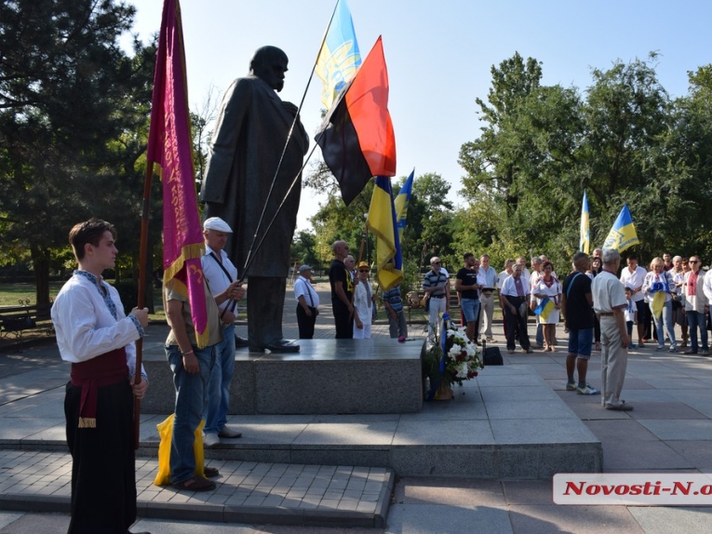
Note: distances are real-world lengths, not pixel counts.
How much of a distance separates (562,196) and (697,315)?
1543cm

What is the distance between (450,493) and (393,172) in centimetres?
313

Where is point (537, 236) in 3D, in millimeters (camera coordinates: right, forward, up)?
(8171, 29148, 1363)

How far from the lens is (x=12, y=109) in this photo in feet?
53.1

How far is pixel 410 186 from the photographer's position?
34.2 feet

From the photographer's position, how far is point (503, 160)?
32.3m

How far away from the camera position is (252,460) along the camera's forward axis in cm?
554

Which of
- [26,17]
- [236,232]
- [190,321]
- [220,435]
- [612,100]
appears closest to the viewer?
[190,321]

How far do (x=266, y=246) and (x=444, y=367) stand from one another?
225cm

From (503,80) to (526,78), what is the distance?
4.96 feet

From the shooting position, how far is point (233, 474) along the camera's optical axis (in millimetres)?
5198

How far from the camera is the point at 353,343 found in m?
7.82

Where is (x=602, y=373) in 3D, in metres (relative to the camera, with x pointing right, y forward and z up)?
(2.86, 7.50, -1.24)

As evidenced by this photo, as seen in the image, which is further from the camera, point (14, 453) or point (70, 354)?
point (14, 453)

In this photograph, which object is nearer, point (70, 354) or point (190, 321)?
point (70, 354)

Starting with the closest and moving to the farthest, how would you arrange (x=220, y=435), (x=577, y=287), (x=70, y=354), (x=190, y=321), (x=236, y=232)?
(x=70, y=354)
(x=190, y=321)
(x=220, y=435)
(x=236, y=232)
(x=577, y=287)

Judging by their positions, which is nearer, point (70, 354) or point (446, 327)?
point (70, 354)

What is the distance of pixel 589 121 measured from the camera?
26394 millimetres

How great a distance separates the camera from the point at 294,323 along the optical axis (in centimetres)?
2272

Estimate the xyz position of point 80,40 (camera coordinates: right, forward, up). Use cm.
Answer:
(-706, 1689, 581)

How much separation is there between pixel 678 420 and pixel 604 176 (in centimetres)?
2166

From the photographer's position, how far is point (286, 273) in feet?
23.2

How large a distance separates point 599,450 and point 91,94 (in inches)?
590
